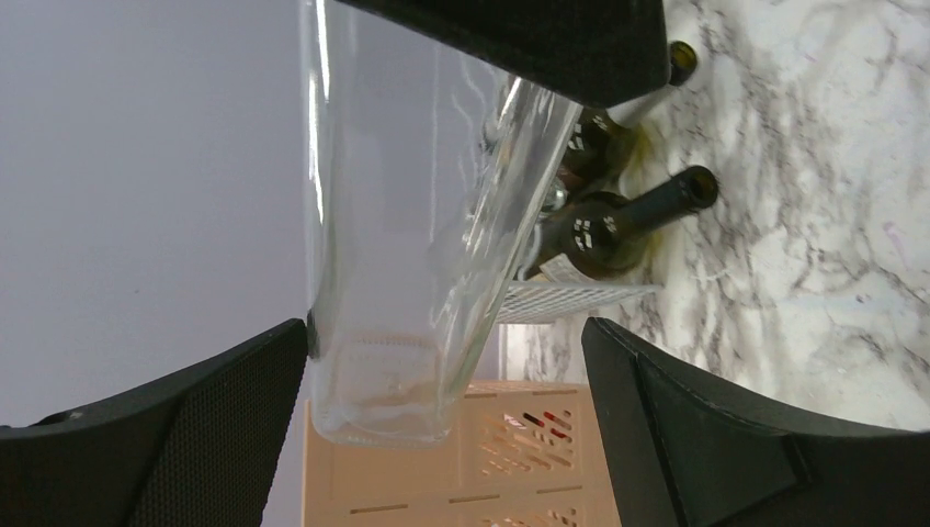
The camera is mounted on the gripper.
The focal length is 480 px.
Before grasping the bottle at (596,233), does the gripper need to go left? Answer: no
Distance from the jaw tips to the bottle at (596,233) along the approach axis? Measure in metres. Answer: about 0.176 m
